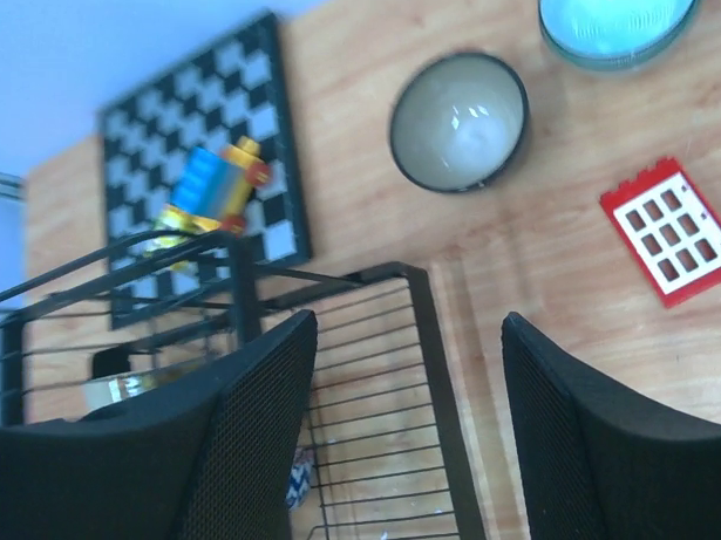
After mirroring the image top-to-bottom, is the red block near (675, 229) on the right or left side?
(a) right
(b) left
Answer:
a
Does the left side of the frame lie nearer to the mint bowl near (620, 13) than the right side does?
(a) yes
(b) no
Answer:
b
